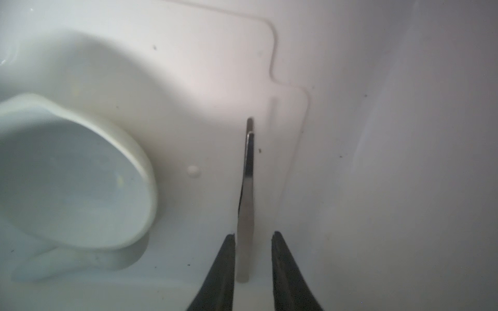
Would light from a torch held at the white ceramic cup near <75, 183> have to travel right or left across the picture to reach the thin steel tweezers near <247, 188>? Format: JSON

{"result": "right"}

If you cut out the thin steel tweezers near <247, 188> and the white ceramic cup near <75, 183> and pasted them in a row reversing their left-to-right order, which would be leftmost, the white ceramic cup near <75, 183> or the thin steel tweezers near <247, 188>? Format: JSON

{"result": "the thin steel tweezers"}

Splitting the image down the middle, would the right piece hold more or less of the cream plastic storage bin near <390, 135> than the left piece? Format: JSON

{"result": "more"}

